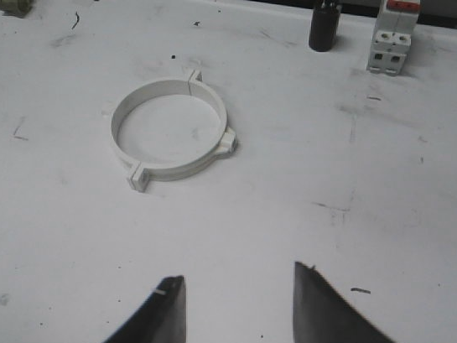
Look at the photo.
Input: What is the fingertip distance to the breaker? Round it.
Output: Looks like 16 inches.
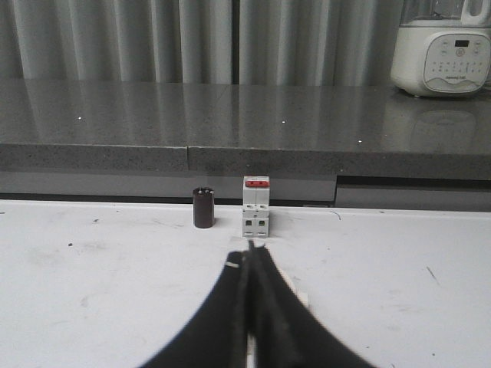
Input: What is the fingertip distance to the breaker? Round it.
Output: Looks like 15 inches.
